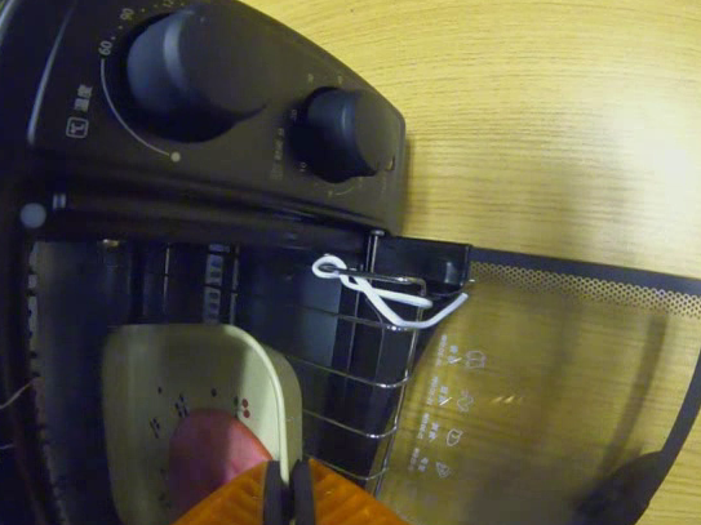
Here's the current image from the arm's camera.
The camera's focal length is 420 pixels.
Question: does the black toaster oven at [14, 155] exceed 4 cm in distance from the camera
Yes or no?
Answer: Yes.

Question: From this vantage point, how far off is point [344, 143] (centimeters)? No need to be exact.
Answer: 13 cm.

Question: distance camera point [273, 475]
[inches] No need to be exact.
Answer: 5 in.

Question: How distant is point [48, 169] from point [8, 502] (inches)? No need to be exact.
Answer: 4 in.

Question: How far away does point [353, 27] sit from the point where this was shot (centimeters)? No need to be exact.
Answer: 23 cm.

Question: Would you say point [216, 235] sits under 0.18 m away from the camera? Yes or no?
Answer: Yes.

